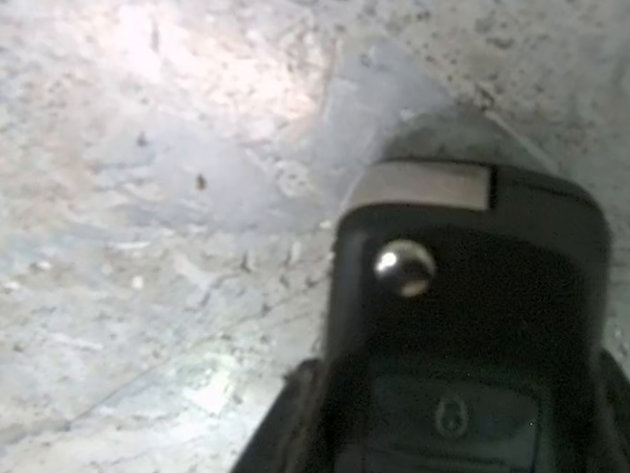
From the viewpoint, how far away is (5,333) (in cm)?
11.6

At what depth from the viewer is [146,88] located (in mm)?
90

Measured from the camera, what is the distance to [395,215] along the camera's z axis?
80mm

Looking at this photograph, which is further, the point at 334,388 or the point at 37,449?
the point at 37,449

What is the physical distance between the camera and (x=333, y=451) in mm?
93

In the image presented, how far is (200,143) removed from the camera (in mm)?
93

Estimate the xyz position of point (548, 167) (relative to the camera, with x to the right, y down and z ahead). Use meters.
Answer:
(0.033, -0.009, 0.082)

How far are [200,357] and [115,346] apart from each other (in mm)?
14

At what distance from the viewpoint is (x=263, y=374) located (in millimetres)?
110

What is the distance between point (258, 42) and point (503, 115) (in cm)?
3.4

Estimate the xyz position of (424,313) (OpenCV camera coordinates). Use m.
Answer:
(0.015, 0.009, 0.082)

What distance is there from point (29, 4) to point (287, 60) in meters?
0.035

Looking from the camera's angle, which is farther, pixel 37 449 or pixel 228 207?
pixel 37 449

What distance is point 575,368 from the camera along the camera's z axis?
0.079m

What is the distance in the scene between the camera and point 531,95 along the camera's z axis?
0.078 meters

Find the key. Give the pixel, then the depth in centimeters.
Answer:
[465,323], 8.1 centimeters
